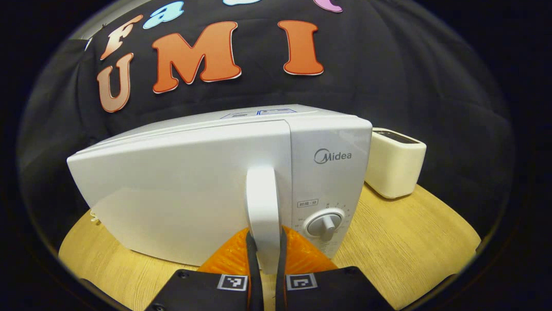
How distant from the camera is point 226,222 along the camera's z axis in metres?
0.13

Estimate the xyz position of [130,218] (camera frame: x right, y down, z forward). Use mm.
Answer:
(-171, 86, 123)

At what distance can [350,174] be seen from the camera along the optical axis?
0.416 feet

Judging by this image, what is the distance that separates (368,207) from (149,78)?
34.99 inches

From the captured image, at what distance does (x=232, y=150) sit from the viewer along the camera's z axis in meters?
0.11

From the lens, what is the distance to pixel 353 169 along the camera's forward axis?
126 millimetres

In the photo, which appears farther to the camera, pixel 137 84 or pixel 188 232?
pixel 137 84

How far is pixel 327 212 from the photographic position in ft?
0.45

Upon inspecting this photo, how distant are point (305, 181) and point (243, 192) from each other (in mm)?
49

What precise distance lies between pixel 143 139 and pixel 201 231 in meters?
0.11

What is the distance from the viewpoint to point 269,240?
0.10 metres

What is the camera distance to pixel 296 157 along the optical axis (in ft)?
0.37

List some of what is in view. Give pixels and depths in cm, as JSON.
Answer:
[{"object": "microwave oven", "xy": [221, 175], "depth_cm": 11.2}]

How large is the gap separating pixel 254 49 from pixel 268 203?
0.61 m

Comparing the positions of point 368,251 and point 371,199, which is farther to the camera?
point 371,199

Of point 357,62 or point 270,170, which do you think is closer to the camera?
point 270,170

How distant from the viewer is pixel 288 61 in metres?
0.51

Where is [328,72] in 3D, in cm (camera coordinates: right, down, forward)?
(21.2, -36.5, 54.8)
